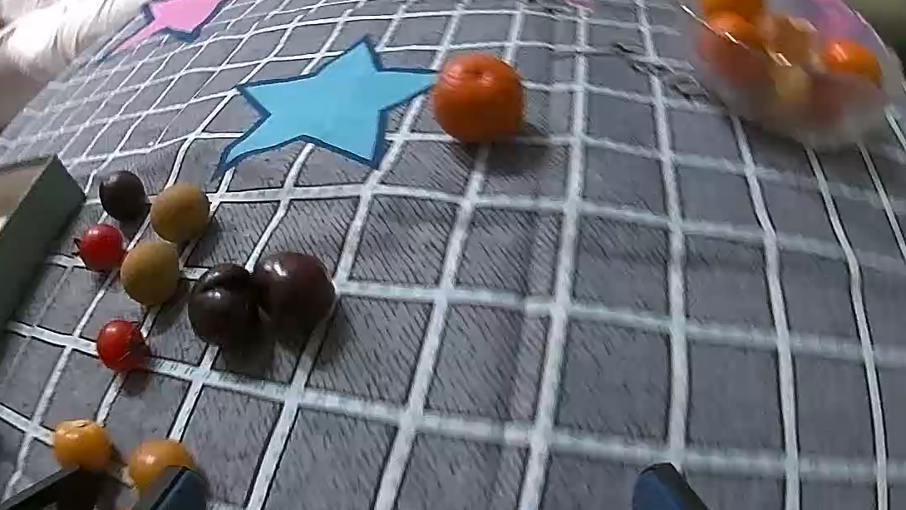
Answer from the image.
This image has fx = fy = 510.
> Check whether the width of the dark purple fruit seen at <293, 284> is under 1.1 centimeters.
no
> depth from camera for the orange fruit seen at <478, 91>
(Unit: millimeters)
About 186 millimeters from the camera.
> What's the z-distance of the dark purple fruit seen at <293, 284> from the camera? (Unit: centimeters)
15.9 centimeters.
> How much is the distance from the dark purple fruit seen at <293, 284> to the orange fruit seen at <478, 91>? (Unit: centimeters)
Approximately 10.4 centimeters.
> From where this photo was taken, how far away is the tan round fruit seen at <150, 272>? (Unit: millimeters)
About 181 millimeters.
